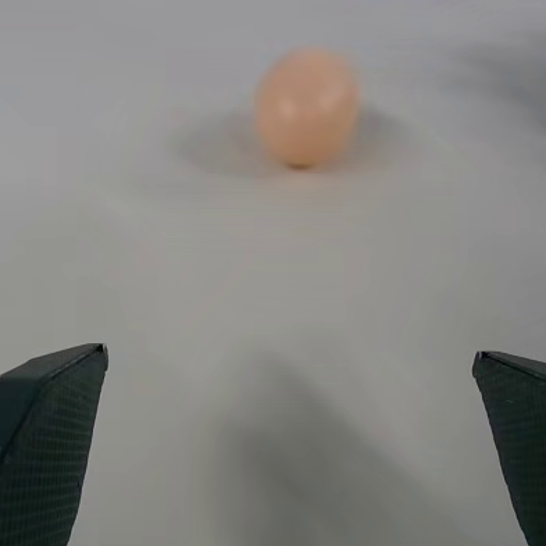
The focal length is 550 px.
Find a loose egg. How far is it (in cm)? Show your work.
Position in the image: (306, 109)
Endpoints: (254, 109), (359, 109)
Span in pixels = 359 − 254 = 105 px
Actual span ≈ 4.1 cm
Depth = focal length × actual span ÷ span in pixels = 550 × 4.1 ÷ 105 = 21.5 cm
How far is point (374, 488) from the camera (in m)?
0.122
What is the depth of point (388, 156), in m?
0.221
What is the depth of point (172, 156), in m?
0.225
